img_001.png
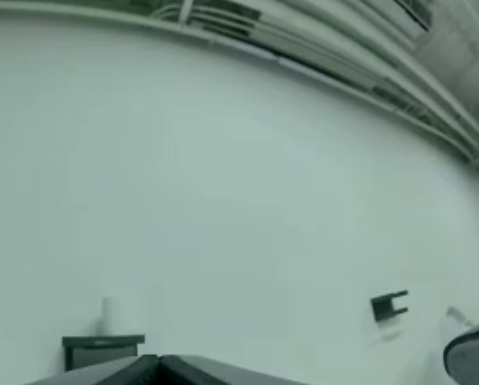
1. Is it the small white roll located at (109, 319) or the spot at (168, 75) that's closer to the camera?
the small white roll located at (109, 319)
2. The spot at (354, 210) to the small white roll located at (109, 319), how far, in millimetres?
1108 mm
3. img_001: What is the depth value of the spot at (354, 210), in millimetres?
1244 mm
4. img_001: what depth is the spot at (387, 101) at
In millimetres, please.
2192 mm
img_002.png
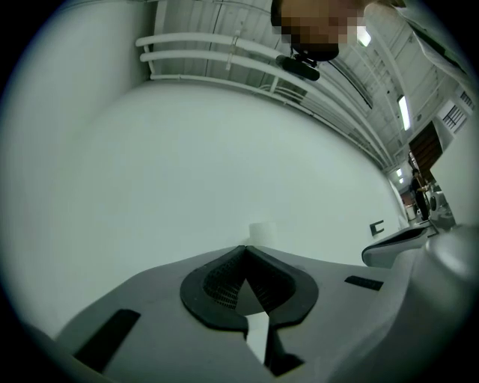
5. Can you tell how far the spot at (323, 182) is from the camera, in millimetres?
554 mm
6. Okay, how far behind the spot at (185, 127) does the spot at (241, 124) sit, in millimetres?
123 mm
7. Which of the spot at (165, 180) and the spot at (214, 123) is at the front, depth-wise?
the spot at (165, 180)
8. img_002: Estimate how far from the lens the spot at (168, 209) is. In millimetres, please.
289 mm
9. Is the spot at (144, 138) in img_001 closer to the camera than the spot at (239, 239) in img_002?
nope
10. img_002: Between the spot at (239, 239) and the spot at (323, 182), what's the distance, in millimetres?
565 mm
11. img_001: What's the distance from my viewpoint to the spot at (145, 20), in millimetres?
1137 mm
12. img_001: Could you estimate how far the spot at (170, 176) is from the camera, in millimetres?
814 mm
